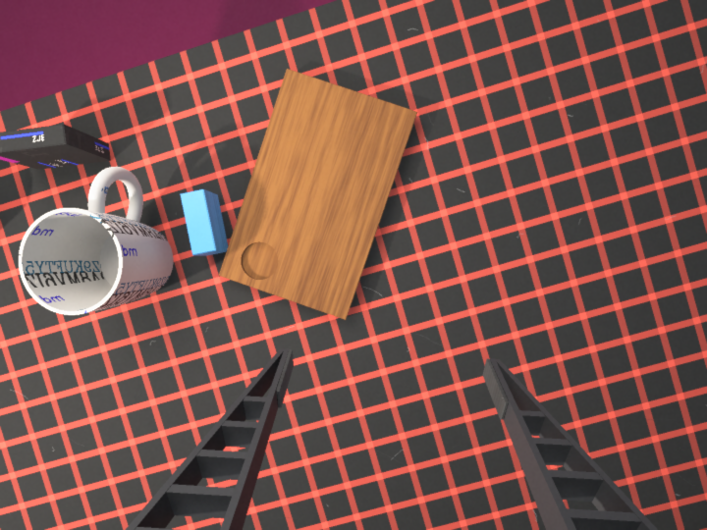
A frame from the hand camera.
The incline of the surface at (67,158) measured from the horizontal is 90 deg.
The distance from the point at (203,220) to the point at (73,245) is 11 centimeters.
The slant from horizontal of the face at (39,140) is 1 deg.
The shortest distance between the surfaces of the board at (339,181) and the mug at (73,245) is 4 centimeters.
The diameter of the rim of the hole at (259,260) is 3 centimeters.
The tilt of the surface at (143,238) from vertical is 3 deg.
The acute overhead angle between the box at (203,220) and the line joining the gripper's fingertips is 77 deg.
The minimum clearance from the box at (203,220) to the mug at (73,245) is 3 centimeters.
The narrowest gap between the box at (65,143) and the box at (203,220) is 8 centimeters.
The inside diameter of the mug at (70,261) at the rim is 7 centimeters.
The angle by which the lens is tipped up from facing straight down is 3 deg.
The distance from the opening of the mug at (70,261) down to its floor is 7 centimeters.
